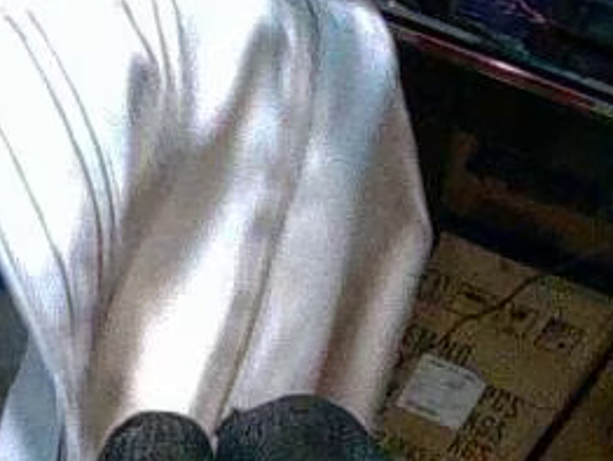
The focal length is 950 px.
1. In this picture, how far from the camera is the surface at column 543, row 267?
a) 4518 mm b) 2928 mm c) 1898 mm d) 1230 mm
d
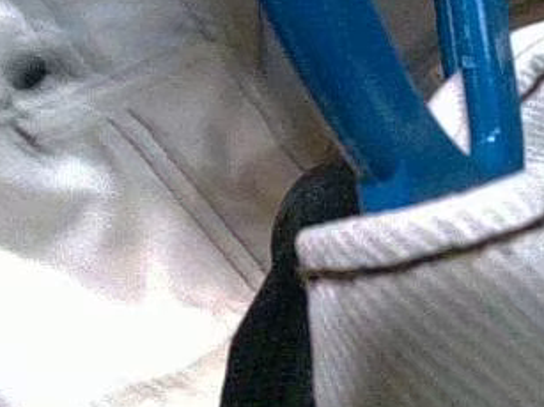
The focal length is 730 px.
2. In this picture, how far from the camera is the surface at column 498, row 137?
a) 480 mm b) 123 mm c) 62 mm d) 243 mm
c
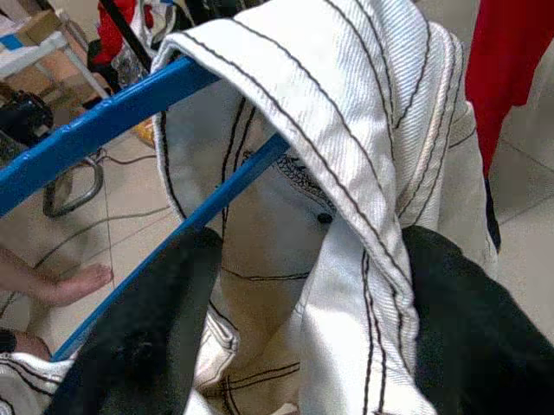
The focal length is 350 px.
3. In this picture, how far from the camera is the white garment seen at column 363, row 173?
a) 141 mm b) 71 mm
b
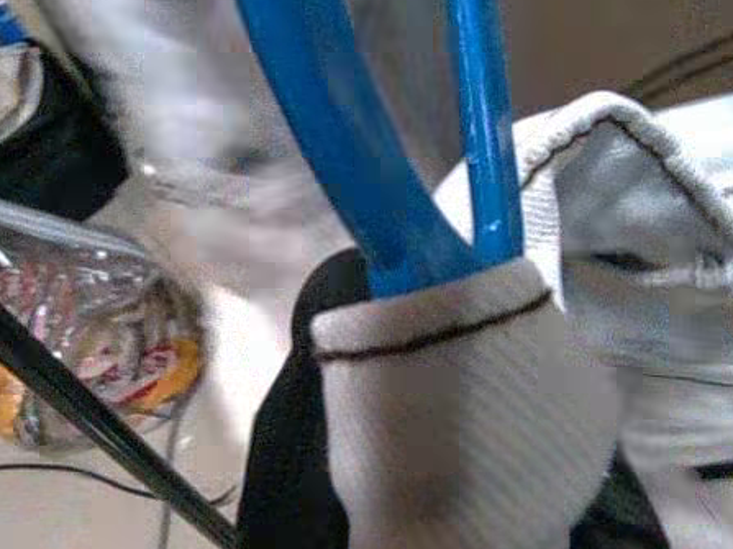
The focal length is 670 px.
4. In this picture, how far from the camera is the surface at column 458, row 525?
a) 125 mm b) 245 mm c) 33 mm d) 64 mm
d
